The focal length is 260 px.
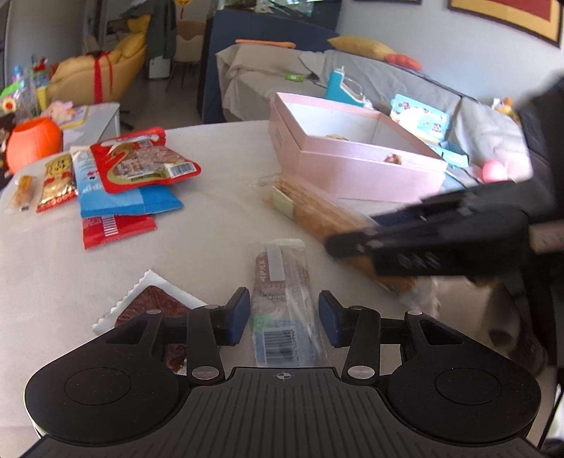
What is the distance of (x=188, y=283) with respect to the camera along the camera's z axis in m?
0.169

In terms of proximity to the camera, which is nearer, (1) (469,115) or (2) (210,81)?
(1) (469,115)

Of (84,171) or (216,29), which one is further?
(216,29)

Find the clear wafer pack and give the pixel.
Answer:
[282, 299]

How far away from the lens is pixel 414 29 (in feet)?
3.614

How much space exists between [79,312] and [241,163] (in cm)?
24.1

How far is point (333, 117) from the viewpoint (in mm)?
416

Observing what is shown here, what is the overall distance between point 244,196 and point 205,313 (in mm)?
178

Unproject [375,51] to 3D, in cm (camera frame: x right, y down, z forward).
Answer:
(53.2, -104.1, 118.2)

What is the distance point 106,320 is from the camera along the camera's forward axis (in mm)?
132

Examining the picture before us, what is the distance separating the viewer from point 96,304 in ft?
0.451

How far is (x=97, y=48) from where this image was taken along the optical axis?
7.958ft

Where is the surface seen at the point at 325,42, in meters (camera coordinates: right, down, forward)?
(0.329, -1.463, 1.631)

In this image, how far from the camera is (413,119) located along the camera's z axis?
957 mm

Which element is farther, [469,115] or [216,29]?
[216,29]

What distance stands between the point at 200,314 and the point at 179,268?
95 mm

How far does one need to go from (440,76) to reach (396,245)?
152.9cm

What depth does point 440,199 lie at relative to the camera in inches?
6.99
